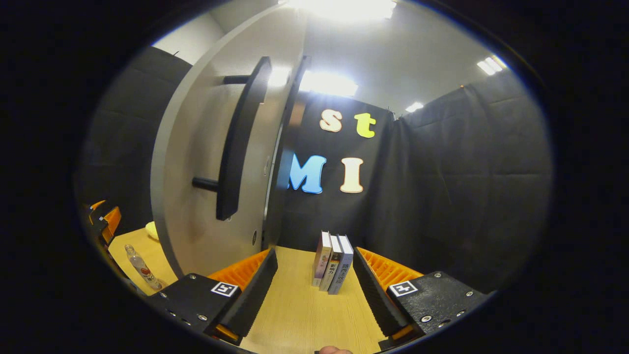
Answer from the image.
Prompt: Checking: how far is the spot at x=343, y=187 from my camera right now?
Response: Roughly 0.860 metres.

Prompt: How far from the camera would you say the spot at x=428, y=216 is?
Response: I'd estimate 0.536 metres.

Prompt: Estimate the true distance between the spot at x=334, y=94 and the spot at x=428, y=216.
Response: I'd say 1.051 metres.

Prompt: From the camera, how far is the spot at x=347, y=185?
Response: Somewhere near 0.862 metres.

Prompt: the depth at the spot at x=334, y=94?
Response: Roughly 0.988 metres from the viewpoint.

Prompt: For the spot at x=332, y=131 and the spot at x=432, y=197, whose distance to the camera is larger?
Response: I'd go with the spot at x=332, y=131.

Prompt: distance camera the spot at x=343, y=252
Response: Close to 0.323 metres.

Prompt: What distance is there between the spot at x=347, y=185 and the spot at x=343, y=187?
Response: Roughly 0.022 metres in a straight line.

